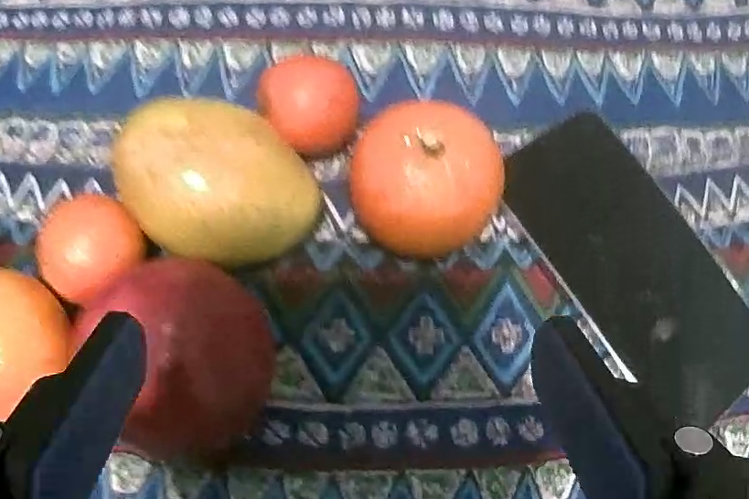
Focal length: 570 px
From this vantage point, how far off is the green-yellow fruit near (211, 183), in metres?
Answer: 0.188 metres.
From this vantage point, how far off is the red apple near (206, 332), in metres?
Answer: 0.166 metres.
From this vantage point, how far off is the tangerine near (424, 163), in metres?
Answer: 0.205 metres.
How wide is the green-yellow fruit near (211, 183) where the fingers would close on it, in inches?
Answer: 3.0 inches.
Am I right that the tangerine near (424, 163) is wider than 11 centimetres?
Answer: Nope.
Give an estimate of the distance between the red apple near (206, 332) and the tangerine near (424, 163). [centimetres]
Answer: 9.7 centimetres.
